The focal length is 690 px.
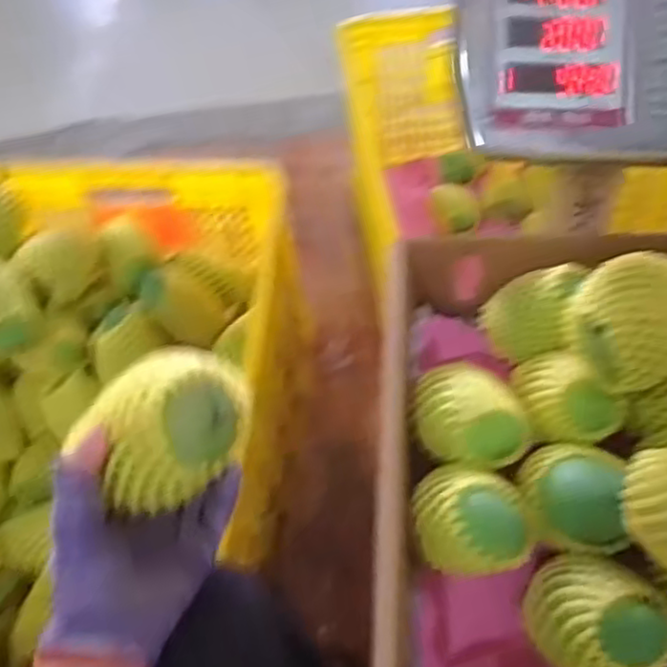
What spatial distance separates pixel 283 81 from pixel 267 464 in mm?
1641

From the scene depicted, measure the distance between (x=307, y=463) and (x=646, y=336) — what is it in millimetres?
613

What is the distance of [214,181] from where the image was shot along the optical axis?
0.87m

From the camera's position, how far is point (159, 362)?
416mm

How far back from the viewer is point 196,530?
45.2cm

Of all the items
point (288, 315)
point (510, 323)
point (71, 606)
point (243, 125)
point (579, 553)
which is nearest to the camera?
point (71, 606)

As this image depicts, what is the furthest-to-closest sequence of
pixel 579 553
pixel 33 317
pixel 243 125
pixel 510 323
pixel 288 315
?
pixel 243 125 → pixel 288 315 → pixel 33 317 → pixel 510 323 → pixel 579 553

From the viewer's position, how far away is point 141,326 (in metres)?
0.84

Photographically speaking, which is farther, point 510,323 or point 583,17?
point 510,323

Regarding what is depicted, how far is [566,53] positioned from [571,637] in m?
0.39

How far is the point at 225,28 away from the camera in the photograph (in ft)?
6.94

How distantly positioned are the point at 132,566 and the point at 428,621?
0.686ft

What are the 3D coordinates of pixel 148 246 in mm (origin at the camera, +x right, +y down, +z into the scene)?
(-237, -118, 949)

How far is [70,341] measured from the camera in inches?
32.38

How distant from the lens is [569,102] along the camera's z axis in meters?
0.46

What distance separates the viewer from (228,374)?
427 millimetres

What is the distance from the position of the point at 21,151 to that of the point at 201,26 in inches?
34.59

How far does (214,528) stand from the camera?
453 millimetres

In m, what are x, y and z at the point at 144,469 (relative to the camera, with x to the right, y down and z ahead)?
(-0.099, 0.072, 0.396)

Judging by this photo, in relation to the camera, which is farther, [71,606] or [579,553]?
[579,553]

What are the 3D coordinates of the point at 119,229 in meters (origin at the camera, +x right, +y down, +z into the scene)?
(-0.268, -0.136, 0.932)

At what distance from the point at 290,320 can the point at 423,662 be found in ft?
1.93
